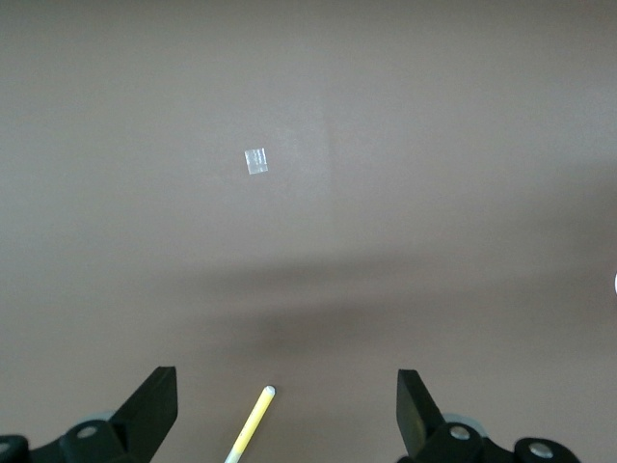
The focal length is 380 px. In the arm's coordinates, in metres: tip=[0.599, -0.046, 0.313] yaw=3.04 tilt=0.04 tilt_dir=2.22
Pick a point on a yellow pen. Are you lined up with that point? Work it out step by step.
Yellow pen: at (249, 426)
Going straight down, the gripper lands at: (296, 255)
Error right in the picture ≈ -0.068 m
Error up in the picture ≈ -0.226 m
Picture right, in the arm's axes = (cos(yaw), sin(yaw)) = (cos(3.04), sin(3.04)) = (-0.995, 0.101)
Picture up, in the arm's axes = (-sin(yaw), cos(yaw)) = (-0.101, -0.995)
Move = error right × picture right + error up × picture up = -0.068 × (-0.995, 0.101) + (-0.226) × (-0.101, -0.995) = (0.090, 0.218) m
Goal = tip + move = (0.599, -0.046) + (0.090, 0.218) = (0.689, 0.172) m
Length of the move = √(0.090² + 0.218²) = 0.236 m
Lined up (within 0.02 m)? 0.236 ≥ 0.02, so no
